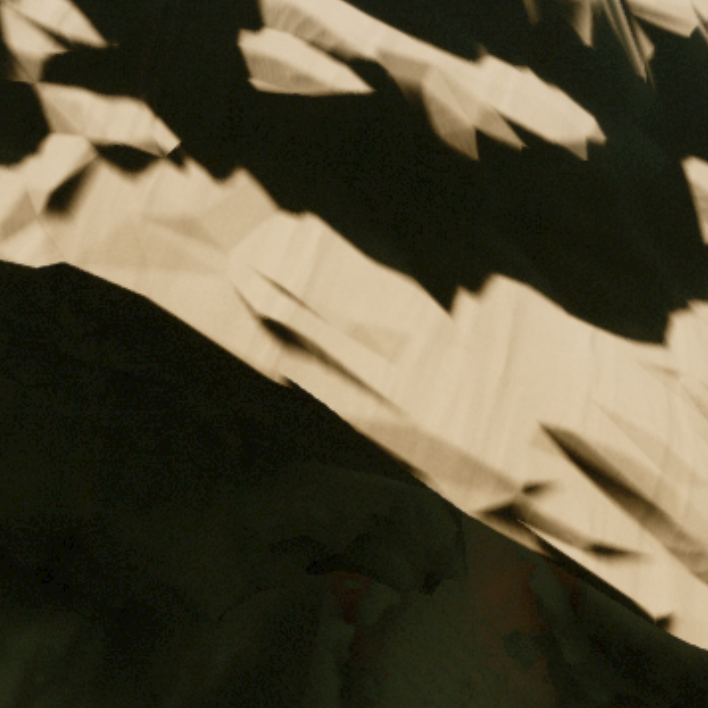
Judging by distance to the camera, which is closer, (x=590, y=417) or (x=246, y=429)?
(x=590, y=417)

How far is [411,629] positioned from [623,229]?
58.6 feet

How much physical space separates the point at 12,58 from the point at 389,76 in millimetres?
5604

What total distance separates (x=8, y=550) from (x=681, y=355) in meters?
12.3

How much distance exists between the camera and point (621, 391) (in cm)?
908

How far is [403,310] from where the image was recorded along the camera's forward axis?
940 centimetres

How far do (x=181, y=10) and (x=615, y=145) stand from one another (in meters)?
7.32

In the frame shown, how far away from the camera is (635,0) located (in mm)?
10271

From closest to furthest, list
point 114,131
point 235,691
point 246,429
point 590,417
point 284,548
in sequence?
point 590,417, point 114,131, point 246,429, point 284,548, point 235,691

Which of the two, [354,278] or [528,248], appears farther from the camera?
[528,248]

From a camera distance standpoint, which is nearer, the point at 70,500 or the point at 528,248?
the point at 528,248

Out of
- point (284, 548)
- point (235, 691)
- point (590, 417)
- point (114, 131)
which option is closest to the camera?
point (590, 417)

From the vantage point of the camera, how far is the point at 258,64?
30.1ft

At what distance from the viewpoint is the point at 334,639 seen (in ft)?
69.1

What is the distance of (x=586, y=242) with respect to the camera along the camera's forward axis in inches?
405

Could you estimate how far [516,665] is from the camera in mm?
23069

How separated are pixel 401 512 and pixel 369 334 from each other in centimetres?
659

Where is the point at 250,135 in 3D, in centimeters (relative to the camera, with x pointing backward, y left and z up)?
(-989, 158, 347)

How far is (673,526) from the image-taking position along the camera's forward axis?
352 inches

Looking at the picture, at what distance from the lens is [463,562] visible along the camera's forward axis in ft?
48.6

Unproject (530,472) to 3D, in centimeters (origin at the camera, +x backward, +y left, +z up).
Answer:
(-874, -246, -159)

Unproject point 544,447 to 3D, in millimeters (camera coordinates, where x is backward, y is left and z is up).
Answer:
(-9003, -2750, -1289)

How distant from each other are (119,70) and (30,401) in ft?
21.0
